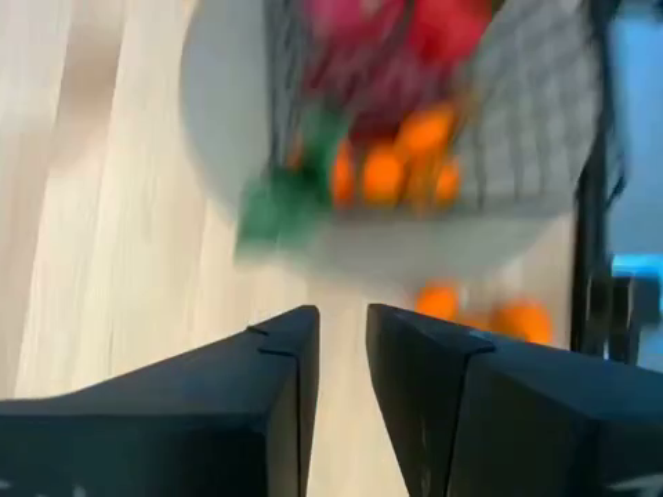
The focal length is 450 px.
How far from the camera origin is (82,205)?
366mm

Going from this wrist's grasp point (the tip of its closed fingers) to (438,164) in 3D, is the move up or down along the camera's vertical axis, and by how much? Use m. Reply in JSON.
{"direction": "up", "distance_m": 0.089}

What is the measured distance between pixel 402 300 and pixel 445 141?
13.7cm

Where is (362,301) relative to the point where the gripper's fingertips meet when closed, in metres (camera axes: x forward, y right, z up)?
(0.280, 0.024, -0.026)

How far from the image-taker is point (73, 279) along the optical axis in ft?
1.170

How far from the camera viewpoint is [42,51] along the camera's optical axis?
37.7cm

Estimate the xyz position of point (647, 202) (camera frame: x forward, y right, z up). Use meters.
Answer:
(1.036, 0.694, 0.102)

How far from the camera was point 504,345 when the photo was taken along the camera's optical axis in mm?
67

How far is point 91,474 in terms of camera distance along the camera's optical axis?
3.5 cm

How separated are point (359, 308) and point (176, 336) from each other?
0.515 ft

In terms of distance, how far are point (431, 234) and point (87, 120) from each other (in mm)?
320

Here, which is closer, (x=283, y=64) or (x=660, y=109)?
(x=283, y=64)

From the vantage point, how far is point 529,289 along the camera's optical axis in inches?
16.29

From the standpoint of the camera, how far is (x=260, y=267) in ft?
1.250

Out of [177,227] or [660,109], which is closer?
[177,227]

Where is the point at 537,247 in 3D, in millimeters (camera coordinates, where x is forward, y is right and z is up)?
(421, 187, 0)

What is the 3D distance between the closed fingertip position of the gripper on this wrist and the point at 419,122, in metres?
0.280

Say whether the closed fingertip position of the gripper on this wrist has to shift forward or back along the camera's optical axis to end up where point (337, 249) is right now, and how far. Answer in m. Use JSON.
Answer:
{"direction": "forward", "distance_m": 0.282}

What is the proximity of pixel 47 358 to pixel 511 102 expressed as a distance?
18.40 inches

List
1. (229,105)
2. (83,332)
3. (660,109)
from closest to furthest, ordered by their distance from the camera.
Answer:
(83,332), (229,105), (660,109)

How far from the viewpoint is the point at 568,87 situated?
0.439 m

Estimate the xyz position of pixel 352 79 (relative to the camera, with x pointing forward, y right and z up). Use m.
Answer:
(0.345, 0.016, 0.129)

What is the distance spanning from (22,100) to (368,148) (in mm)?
304

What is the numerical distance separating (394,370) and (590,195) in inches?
16.51

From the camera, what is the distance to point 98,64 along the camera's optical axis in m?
0.383

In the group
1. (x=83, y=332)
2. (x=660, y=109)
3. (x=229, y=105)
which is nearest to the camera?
(x=83, y=332)

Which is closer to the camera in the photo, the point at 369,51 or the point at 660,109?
the point at 369,51
